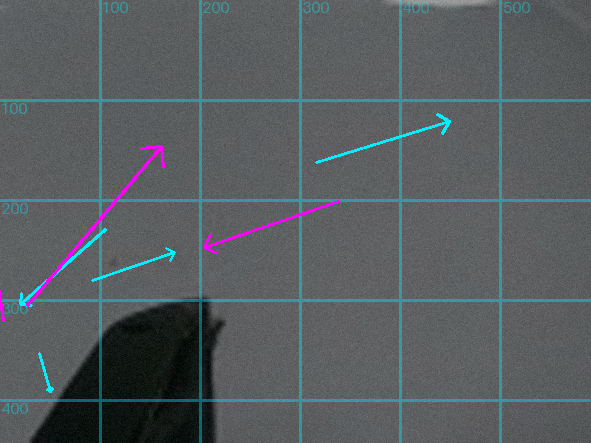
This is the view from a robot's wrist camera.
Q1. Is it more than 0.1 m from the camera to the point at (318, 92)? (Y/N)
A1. Y.

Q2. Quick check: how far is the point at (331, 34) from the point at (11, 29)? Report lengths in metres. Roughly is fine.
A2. 0.07 m.

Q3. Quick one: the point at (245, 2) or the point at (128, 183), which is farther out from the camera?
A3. The point at (245, 2).

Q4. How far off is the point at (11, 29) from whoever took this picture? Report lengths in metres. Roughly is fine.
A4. 0.23 m.

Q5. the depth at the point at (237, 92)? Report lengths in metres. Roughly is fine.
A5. 0.22 m.

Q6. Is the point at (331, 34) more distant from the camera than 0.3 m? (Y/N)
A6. N.

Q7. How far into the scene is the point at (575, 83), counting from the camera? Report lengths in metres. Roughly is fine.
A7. 0.21 m.

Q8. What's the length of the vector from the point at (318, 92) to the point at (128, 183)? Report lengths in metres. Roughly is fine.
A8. 0.05 m.

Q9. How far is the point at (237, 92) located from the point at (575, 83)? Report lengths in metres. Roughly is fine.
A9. 0.07 m.

